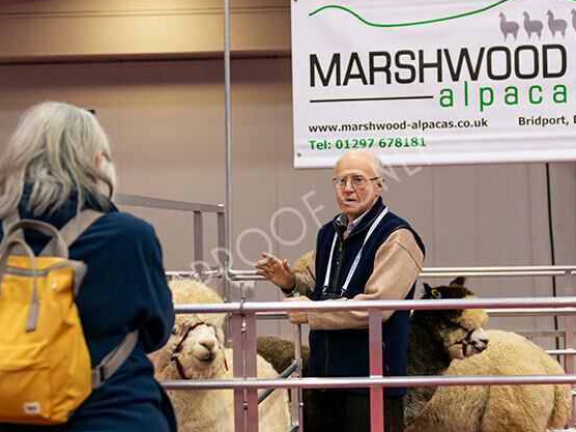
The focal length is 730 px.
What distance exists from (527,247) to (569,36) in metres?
4.11

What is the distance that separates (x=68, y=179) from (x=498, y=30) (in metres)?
2.44

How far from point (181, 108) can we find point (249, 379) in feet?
17.8

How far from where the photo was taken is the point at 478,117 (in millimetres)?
3351

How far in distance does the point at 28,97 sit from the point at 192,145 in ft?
5.56

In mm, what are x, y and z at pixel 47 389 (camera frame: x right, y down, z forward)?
(-459, 330, 1422)

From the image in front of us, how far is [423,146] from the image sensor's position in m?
3.37

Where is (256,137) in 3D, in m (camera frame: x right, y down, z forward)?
(-0.31, -0.79, 7.34)

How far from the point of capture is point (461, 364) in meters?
3.92

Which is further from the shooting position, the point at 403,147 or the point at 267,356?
the point at 267,356

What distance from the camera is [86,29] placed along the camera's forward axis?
7.09 m

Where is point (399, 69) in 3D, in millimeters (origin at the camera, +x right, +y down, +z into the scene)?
(519, -680, 3399)

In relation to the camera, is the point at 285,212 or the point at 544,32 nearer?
the point at 544,32

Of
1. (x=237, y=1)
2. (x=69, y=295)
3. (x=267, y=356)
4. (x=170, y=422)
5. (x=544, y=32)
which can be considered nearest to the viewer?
(x=69, y=295)

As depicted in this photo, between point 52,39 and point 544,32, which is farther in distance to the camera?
point 52,39

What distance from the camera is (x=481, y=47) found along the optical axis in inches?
132

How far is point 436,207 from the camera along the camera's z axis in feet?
23.8

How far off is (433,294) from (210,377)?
103 cm

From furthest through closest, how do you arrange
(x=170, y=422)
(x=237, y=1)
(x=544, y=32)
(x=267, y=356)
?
(x=237, y=1), (x=267, y=356), (x=544, y=32), (x=170, y=422)

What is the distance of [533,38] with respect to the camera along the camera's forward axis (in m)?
3.33

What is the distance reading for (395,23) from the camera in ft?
11.2

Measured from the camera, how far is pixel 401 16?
340 centimetres

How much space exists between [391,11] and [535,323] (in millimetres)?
4642
